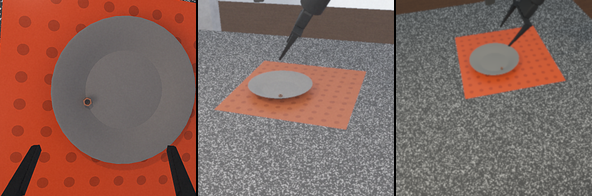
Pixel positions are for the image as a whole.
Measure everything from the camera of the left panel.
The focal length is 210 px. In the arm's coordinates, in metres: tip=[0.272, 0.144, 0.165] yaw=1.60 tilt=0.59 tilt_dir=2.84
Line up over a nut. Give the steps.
Nut: pixel (87, 104)
Where the gripper would land: (89, 110)
Offset right in the image ≈ -0.004 m
Offset up in the image ≈ 0.008 m
Image right, in the arm's axes = (cos(yaw), sin(yaw)) = (cos(1.60), sin(1.60)) = (-0.029, 1.000)
Image up, in the arm's axes = (-sin(yaw), cos(yaw)) = (-1.000, -0.029)
Move = offset right × image right + offset up × image up = -0.004 × (-0.029, 1.000) + 0.008 × (-1.000, -0.029) = (-0.008, -0.004) m
Goal = tip + move = (0.272, 0.144) + (-0.008, -0.004) = (0.264, 0.140) m
Length of the move = √((-0.008)² + (-0.004)²) = 0.009 m
Lined up to begin with (within 0.02 m)? 0.009 < 0.02, so yes
